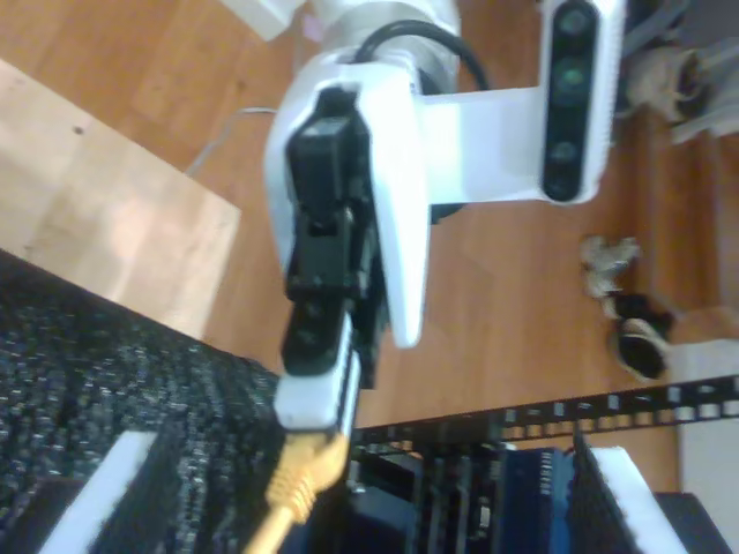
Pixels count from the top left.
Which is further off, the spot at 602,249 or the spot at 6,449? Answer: spot at 602,249
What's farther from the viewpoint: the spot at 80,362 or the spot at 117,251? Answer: spot at 117,251
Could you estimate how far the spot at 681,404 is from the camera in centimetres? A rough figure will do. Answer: 49
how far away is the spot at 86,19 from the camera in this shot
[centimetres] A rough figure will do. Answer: 157
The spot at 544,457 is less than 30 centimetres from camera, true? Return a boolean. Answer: false
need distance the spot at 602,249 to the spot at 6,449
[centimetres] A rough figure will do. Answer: 274
